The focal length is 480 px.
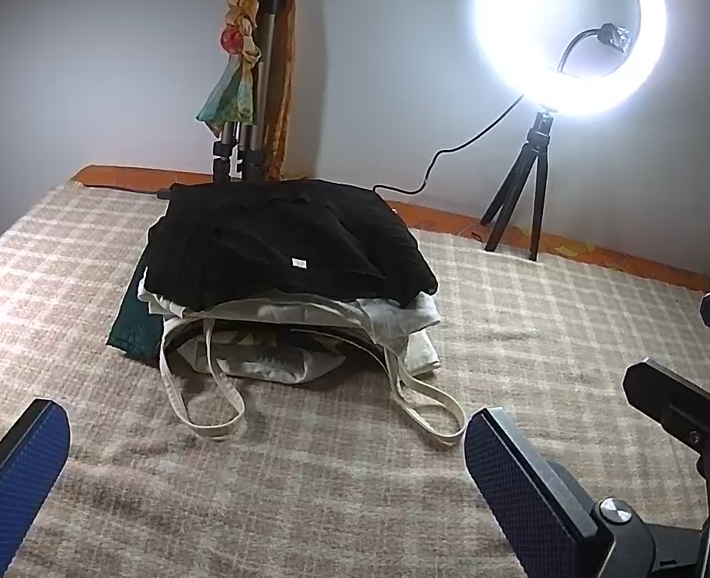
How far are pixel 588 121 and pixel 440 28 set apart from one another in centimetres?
27.2

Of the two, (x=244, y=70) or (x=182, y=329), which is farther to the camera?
(x=244, y=70)

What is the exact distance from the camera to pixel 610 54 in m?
0.52

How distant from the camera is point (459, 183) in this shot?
726mm

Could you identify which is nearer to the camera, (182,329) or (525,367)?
(182,329)

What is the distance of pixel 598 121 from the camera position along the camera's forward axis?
0.64 meters

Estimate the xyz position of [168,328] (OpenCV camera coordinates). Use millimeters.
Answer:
(-183, 41, 446)

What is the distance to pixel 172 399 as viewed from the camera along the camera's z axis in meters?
0.43

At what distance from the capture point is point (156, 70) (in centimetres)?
60.5

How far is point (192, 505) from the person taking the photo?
1.182 ft

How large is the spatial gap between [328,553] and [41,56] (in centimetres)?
78.6

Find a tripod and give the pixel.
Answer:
(263, 82)

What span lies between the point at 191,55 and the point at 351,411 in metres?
0.52

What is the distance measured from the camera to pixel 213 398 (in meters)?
0.44

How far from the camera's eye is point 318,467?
41.0cm

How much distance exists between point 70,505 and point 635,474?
0.57 meters

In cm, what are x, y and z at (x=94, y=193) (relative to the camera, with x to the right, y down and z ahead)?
(-40.4, -14.9, 65.8)
